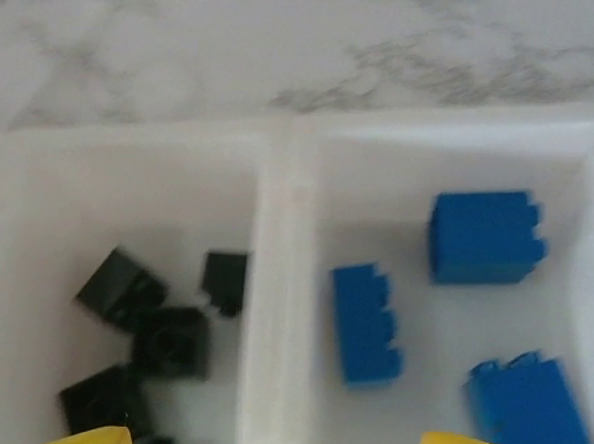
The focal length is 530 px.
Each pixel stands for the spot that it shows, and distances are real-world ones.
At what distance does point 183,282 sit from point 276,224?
0.098 meters

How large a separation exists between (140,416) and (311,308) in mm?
104

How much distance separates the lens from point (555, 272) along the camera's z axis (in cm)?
24.0

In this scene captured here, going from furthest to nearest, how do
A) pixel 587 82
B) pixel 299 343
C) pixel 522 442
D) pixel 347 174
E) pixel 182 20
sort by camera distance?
pixel 182 20 > pixel 587 82 > pixel 347 174 > pixel 522 442 > pixel 299 343

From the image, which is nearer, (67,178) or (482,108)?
(482,108)

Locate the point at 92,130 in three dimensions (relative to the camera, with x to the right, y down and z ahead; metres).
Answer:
(-0.084, -0.038, 0.215)

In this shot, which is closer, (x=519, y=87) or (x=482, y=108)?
(x=482, y=108)

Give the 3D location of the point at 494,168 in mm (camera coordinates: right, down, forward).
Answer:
(77, -21, 211)

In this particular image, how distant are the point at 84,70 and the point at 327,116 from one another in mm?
212

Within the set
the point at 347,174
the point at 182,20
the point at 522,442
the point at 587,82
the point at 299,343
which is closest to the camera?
the point at 299,343

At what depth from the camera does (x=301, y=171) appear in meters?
0.192

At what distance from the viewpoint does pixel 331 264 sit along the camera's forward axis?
0.843 feet

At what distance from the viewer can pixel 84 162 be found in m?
0.219

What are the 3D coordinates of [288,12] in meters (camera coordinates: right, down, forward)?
(-0.005, -0.130, 0.334)

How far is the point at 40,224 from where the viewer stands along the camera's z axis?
223mm

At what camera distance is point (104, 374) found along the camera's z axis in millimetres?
225

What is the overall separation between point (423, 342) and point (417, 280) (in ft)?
0.095

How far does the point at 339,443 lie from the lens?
223 millimetres

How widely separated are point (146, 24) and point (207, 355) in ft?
0.749

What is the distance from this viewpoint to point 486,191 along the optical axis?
0.228 m

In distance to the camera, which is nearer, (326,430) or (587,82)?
(326,430)

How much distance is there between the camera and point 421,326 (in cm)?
24.0

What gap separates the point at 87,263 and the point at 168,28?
17.0 cm
